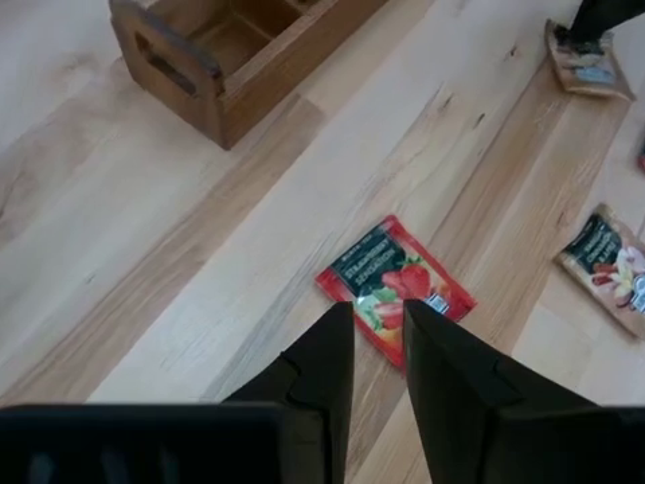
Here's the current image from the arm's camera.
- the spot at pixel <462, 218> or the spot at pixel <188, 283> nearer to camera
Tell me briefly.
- the spot at pixel <188, 283>
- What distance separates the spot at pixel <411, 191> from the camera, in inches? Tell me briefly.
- About 11.1 inches.
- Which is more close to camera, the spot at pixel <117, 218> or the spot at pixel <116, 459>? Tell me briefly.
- The spot at pixel <116, 459> is nearer.
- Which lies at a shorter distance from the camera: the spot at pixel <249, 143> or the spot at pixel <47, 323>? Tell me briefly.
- Pretty sure it's the spot at pixel <47, 323>.
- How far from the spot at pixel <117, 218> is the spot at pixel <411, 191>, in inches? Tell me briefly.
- Somewhere around 7.0 inches.
